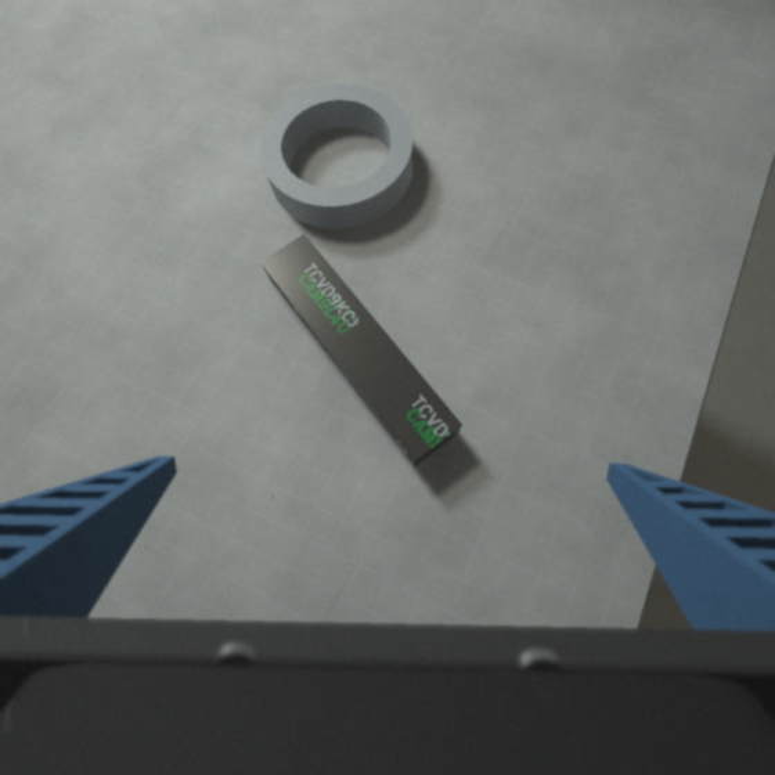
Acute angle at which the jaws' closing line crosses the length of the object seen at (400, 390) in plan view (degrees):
52
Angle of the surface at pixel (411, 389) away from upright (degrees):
90
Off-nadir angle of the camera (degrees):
18
